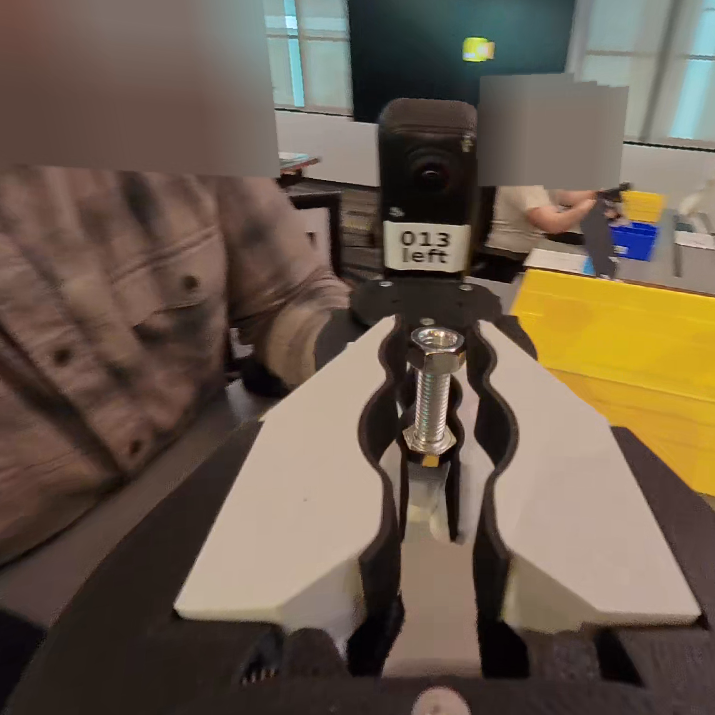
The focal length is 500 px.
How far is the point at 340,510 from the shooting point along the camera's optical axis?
0.254 feet

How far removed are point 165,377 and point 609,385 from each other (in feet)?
1.226

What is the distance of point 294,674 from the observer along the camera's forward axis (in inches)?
2.23

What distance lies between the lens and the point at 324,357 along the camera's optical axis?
208 mm

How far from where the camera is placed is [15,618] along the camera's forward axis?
0.337 m

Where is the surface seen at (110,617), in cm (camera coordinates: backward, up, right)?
(-6.7, -3.2, -2.9)

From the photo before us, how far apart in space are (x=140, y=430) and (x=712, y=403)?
0.455 metres

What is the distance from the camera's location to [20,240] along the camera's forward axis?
14.30 inches

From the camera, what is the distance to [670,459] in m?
0.382

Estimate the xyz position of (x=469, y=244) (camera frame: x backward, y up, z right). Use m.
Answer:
(-0.242, 0.055, 0.057)

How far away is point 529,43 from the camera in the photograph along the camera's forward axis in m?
3.214

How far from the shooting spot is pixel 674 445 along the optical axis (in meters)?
0.372

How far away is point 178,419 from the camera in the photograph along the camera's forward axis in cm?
49.2

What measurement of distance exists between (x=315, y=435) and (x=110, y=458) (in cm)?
38.6

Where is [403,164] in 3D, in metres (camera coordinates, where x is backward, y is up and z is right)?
(-0.211, 0.079, 0.021)
